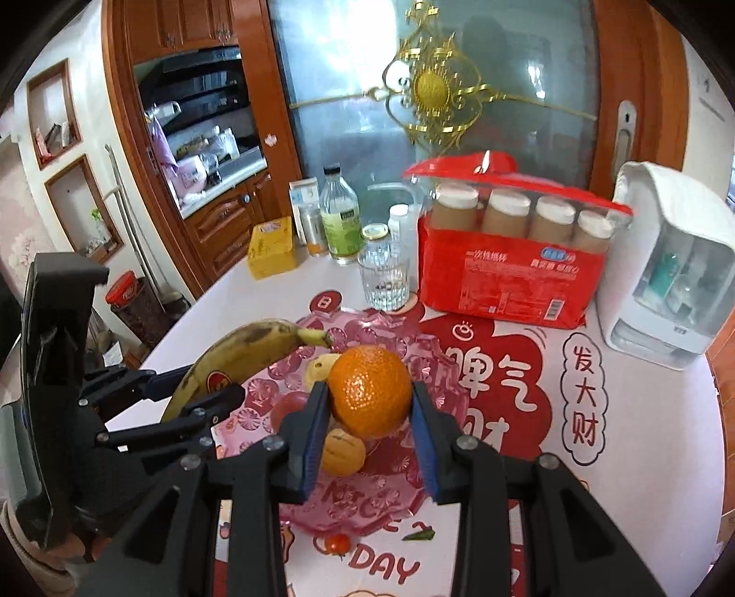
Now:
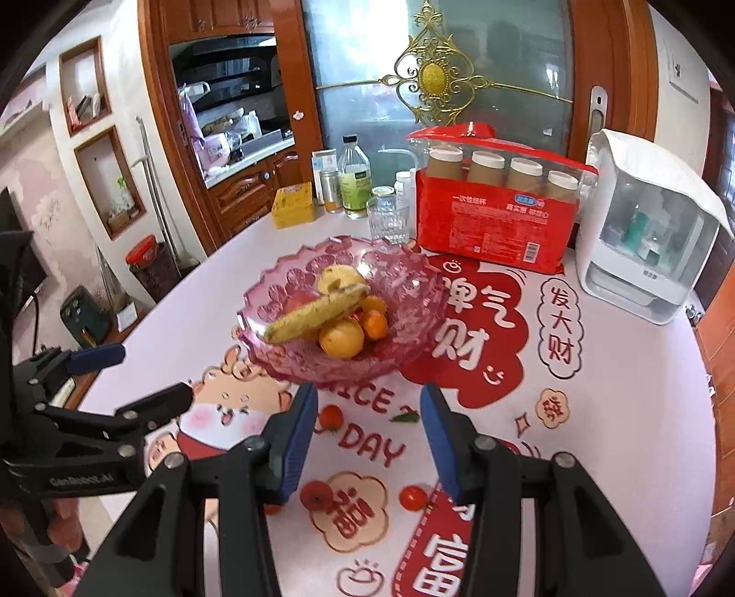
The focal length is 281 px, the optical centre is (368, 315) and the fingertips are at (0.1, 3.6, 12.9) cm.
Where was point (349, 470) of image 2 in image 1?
[362, 589]
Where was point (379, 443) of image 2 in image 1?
[391, 562]
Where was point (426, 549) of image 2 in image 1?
out of view
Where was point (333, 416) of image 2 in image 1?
[341, 545]
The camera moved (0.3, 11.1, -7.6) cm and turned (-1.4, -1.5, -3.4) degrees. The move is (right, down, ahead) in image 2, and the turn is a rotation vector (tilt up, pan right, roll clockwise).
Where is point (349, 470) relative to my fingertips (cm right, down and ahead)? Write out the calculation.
Same point in image 1: (362, 589)
Lens distortion: too large to triangulate
Depth by eye: about 26.9 cm
Right of the camera: about -2.1 cm
Down from the camera: about 16.7 cm
Offset = (right, down, depth) - fingertips = (-2.1, 16.7, 26.9) - (0.1, 3.6, 12.9) = (-2.2, 13.1, 14.0) cm
Between the fingers? no
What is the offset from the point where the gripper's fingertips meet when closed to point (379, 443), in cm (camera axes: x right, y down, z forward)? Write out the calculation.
Same point in image 1: (391, 562)
Lens distortion: too large to triangulate
Depth by eye: about 28.9 cm
Right of the camera: about 1.2 cm
Down from the camera: about 14.1 cm
Offset = (right, down, depth) - fingertips = (1.2, 14.1, 28.9) - (0.1, 3.6, 12.9) = (1.1, 10.5, 16.0) cm
Between the fingers? no
